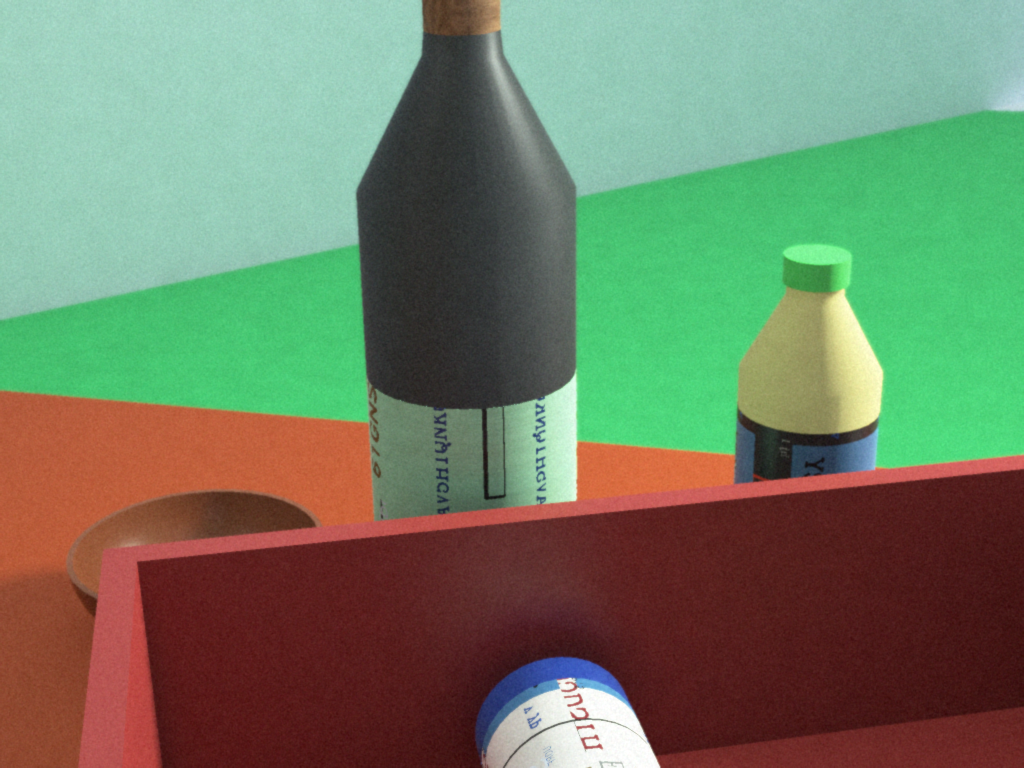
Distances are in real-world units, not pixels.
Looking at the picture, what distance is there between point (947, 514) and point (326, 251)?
116.46 inches

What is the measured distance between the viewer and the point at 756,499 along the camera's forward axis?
0.597 metres

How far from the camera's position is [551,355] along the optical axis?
601 mm

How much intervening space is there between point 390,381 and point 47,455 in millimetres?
407

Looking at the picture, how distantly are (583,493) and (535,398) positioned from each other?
0.909 ft

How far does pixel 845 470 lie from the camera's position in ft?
2.253

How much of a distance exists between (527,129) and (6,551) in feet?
1.351

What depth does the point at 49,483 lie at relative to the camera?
35.18 inches

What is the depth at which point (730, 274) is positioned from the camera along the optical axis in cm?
328.7

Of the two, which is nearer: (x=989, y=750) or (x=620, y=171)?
(x=989, y=750)

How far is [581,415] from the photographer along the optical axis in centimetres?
259.0

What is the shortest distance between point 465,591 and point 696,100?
3584mm

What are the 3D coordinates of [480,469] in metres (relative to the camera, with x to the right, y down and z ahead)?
(-0.013, 0.034, 0.603)

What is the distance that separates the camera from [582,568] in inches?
23.37

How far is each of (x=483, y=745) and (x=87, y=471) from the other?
41.8cm

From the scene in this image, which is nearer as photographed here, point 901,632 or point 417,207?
point 417,207

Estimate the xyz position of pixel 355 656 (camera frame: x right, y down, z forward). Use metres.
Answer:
(-0.061, 0.106, 0.589)

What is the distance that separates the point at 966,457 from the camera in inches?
94.90

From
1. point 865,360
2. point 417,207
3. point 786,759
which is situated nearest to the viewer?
point 417,207

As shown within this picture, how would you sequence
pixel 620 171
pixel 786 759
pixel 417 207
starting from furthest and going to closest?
pixel 620 171, pixel 786 759, pixel 417 207

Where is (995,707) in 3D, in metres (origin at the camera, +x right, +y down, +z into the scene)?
(0.211, 0.141, 0.660)

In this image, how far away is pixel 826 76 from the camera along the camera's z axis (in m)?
4.301

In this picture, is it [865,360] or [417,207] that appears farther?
[865,360]
